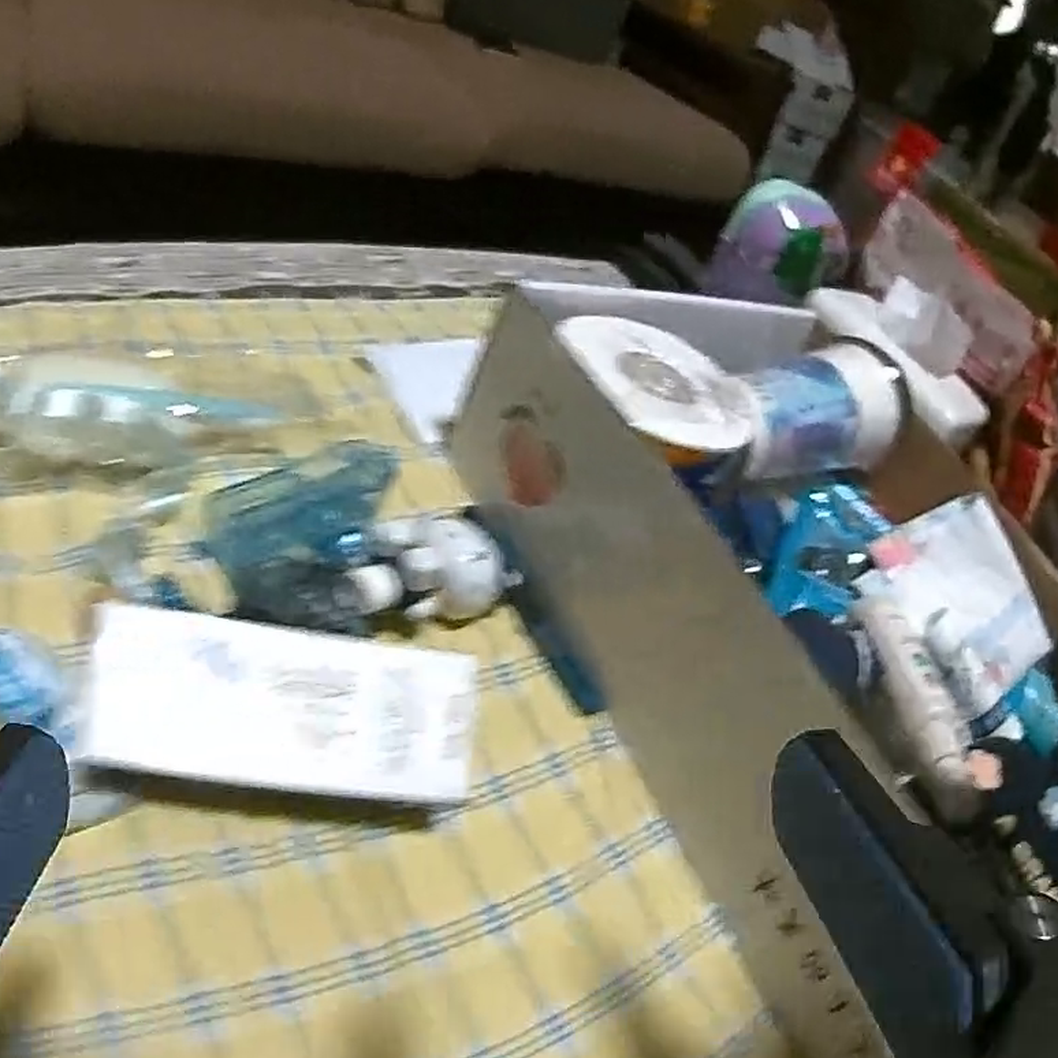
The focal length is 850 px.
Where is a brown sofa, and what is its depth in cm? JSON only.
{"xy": [153, 10], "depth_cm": 96.0}
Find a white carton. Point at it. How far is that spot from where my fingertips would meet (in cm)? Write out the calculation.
Where the fingertips would meet: pixel (414, 716), depth ≈ 13.1 cm
White carton: pixel (283, 714), depth ≈ 26.5 cm
Forward = object depth - fingertip depth = 26.5 - 13.1 = 13.4 cm
Right of the fingertips ≈ -4.3 cm
Down from the fingertips ≈ 3.6 cm
Total distance = √(forward² + right² + down²) = √(13.4² + (-4.3)² + 3.6²) = 14.5 cm
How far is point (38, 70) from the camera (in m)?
0.80
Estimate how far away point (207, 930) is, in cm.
23.9
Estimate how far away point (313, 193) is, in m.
1.03
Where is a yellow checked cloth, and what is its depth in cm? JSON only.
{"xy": [290, 980], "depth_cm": 23.5}
